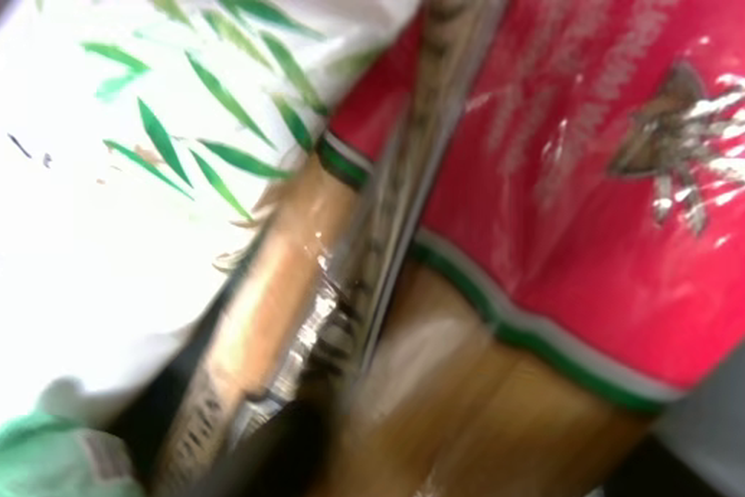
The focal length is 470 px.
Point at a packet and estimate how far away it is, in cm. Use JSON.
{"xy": [667, 153], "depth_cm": 5.9}
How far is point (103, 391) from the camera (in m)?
0.11
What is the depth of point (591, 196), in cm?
6.2
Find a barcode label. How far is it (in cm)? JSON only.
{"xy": [104, 447], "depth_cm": 11.3}
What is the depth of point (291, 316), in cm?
8.7
